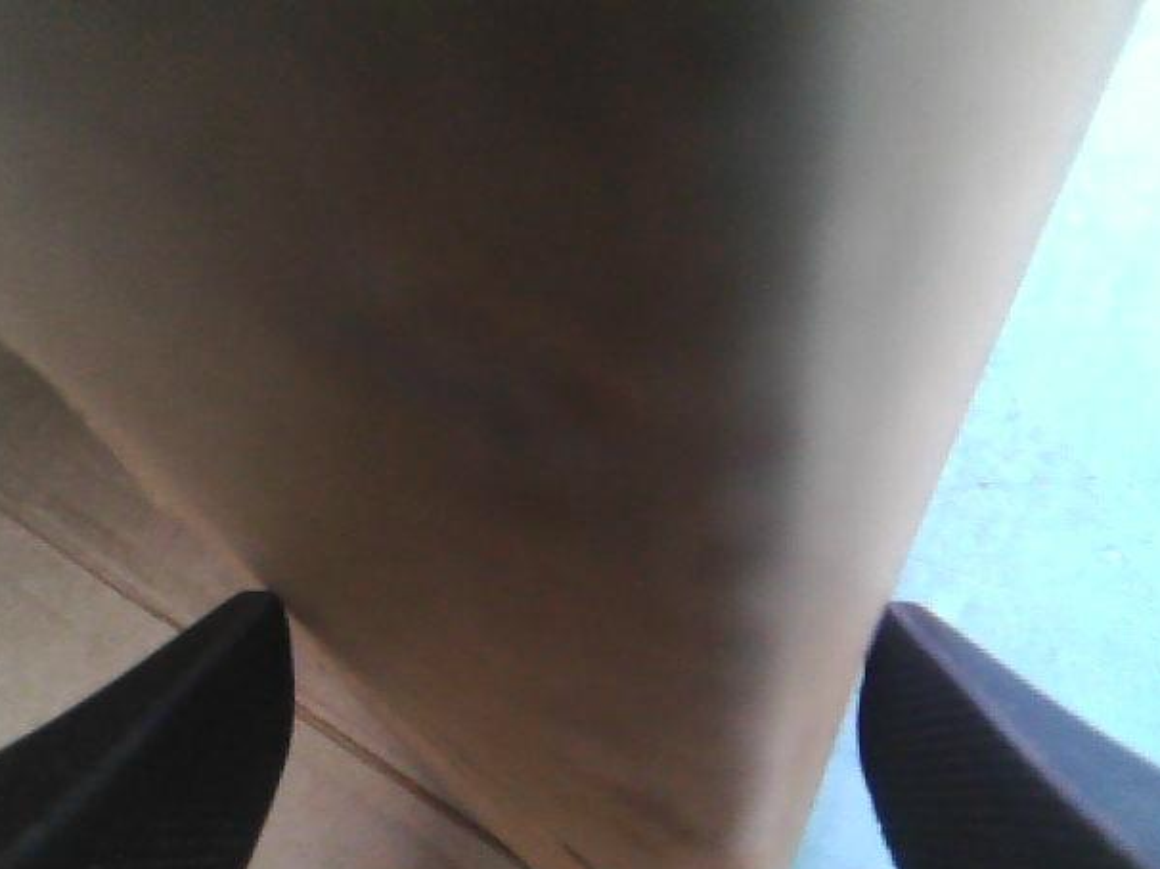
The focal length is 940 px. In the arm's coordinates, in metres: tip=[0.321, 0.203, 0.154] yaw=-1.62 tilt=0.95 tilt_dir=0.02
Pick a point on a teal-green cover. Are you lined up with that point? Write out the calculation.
Teal-green cover: pixel (1088, 479)
Spot straight below the gripper: (604, 783)
Offset right in the picture ≈ 0.105 m
Offset up in the picture ≈ 0.063 m
Picture right, in the arm's axes = (cos(yaw), sin(yaw)) = (cos(-1.62), sin(-1.62)) = (-0.049, -0.999)
Picture up, in the arm's axes = (-sin(yaw), cos(yaw)) = (0.999, -0.049)
Move = offset right * picture right + offset up * picture up = 0.105 * (-0.049, -0.999) + 0.063 * (0.999, -0.049) = (0.058, -0.108) m
Target = tip + move = (0.321, 0.203) + (0.058, -0.108) = (0.379, 0.095) m
Length of the move = sqrt(0.058^2 + (-0.108)^2) = 0.123 m
Lined up (within 0.02 m)? 0.123 >= 0.02, so no
